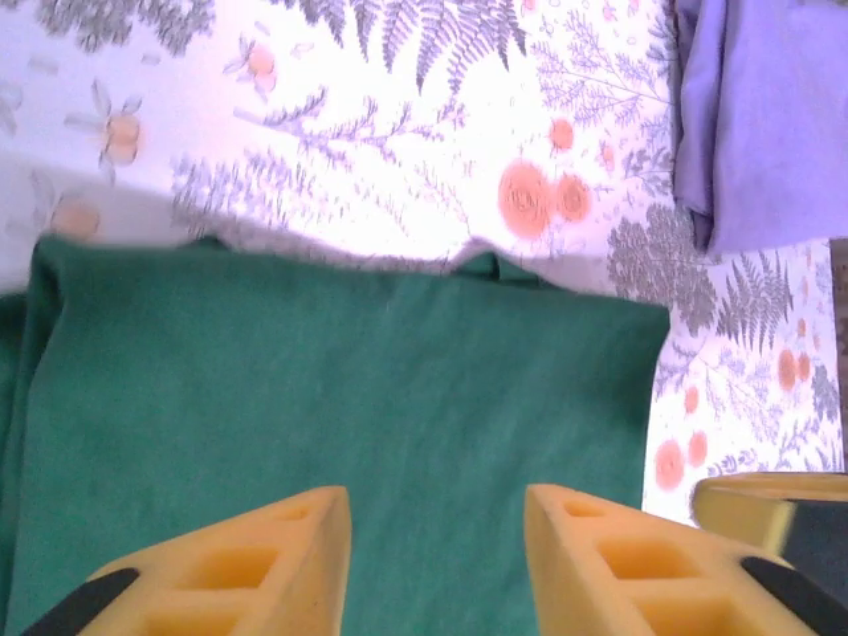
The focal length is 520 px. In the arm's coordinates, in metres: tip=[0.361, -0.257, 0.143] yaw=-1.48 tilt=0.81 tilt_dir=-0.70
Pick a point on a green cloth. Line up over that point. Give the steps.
Green cloth: pixel (192, 384)
Spot straight below the gripper: (249, 438)
Offset right in the picture ~ -0.020 m
Offset up in the picture ~ 0.020 m
Picture right, in the arm's axes = (cos(yaw), sin(yaw)) = (cos(-1.48), sin(-1.48)) = (0.091, -0.996)
Picture up, in the arm's axes = (-sin(yaw), cos(yaw)) = (0.996, 0.091)
Move = offset right * picture right + offset up * picture up = -0.020 * (0.091, -0.996) + 0.020 * (0.996, 0.091) = (0.018, 0.022) m
Goal = tip + move = (0.361, -0.257) + (0.018, 0.022) = (0.379, -0.235) m
Distance to move = sqrt(0.018**2 + 0.022**2) = 0.028 m
Lined up before moving (within 0.02 m)? 0.028 >= 0.02, so no
